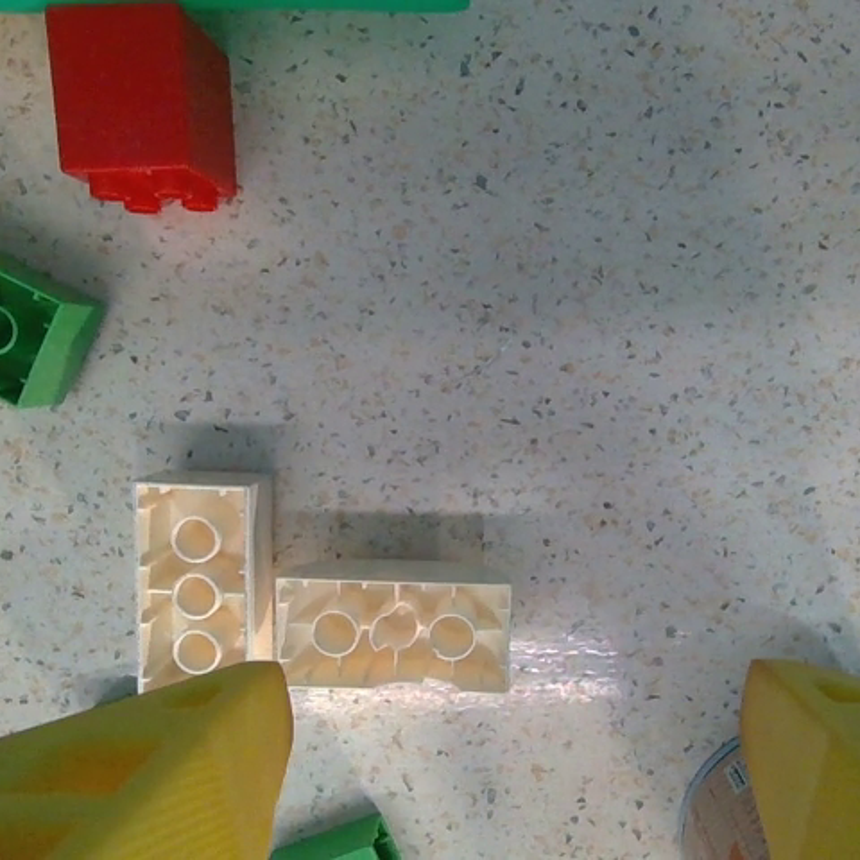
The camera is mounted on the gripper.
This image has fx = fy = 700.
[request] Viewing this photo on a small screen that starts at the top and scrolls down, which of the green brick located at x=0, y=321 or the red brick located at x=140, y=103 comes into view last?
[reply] The green brick.
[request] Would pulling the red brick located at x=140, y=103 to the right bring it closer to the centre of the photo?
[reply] Yes.
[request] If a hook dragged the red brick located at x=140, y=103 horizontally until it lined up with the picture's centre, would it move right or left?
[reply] Right.
